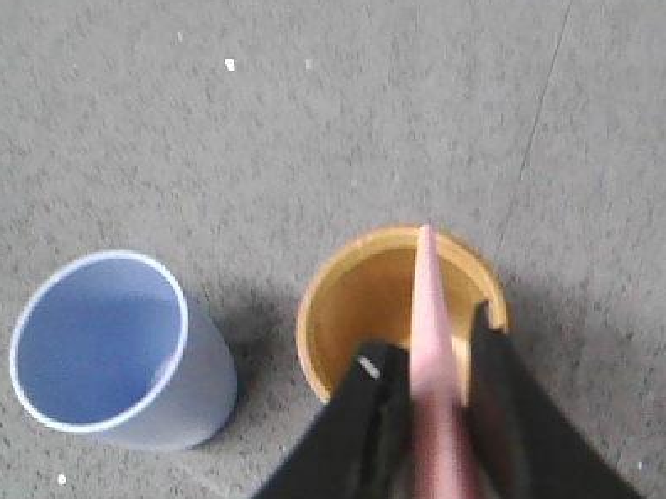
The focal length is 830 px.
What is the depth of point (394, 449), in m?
0.09
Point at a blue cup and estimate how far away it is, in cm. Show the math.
Pixel: (120, 362)
Opposite edges: (19, 322), (235, 375)
Span in the image = sqrt((235 - 19)^2 + (375 - 322)^2) = 222 px
True span: about 10.3 cm
Depth = focal length * true span / span in the image = 830 * 10.3 / 222 = 38.5 cm
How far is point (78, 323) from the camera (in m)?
0.39
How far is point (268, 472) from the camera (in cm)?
42.2
